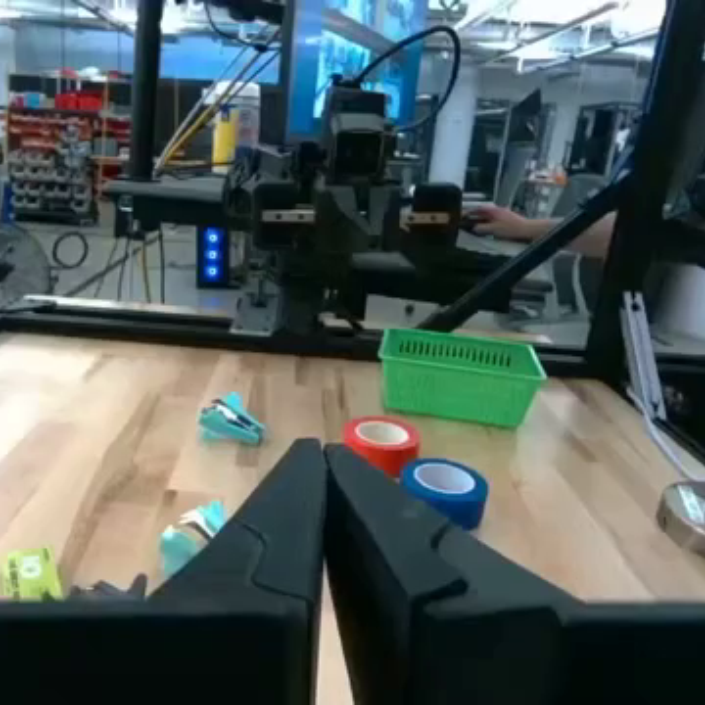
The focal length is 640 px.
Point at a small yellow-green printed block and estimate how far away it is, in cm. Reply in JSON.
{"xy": [30, 570], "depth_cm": 35.2}
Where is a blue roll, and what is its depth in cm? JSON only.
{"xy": [439, 480], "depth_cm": 45.9}
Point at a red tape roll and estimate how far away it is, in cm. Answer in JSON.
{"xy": [382, 437], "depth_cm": 49.3}
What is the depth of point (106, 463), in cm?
51.0
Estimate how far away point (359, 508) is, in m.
0.080
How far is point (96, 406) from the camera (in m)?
0.611
